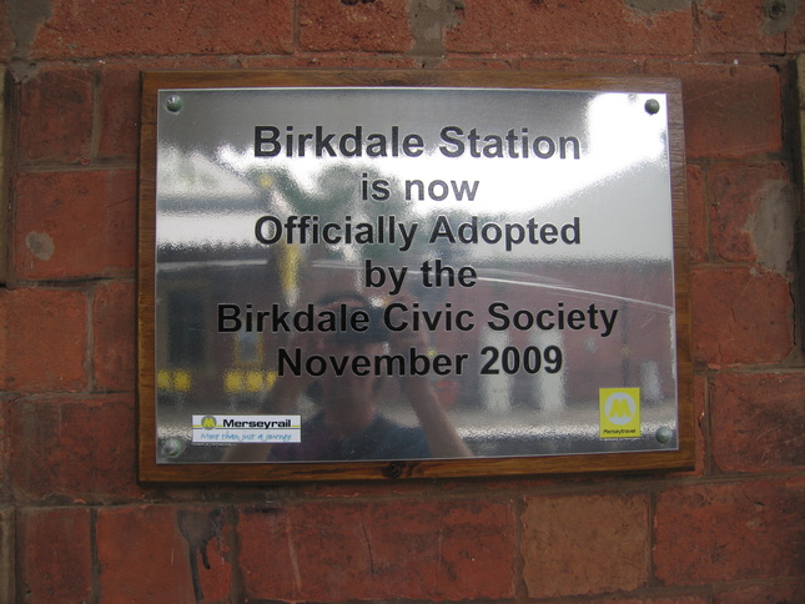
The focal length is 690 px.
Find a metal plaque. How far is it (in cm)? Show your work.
Location: (411, 273)
Edge pixels: (156, 273), (673, 273)
Size in the image = 673 - 156 = 517 px
Real size: about 41.8 cm
Depth = focal length * real size / size in the image = 690 * 41.8 / 517 = 55.8 cm
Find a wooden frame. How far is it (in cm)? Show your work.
Location: (429, 464)
Edge pixels: (141, 273), (688, 300)
Size in the image = sqrt((688 - 141)^2 + (300 - 273)^2) = 548 px
Real size: about 44.4 cm
Depth = focal length * real size / size in the image = 690 * 44.4 / 548 = 55.9 cm
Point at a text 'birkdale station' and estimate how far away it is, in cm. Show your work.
Location: (412, 144)
Edge pixels: (255, 141), (579, 146)
Size in the image = sqrt((579 - 255)^2 + (146 - 141)^2) = 324 px
Real size: about 26.6 cm
Depth = focal length * real size / size in the image = 690 * 26.6 / 324 = 56.6 cm
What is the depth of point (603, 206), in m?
0.572
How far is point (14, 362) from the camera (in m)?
0.564
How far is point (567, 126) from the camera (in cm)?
57.6
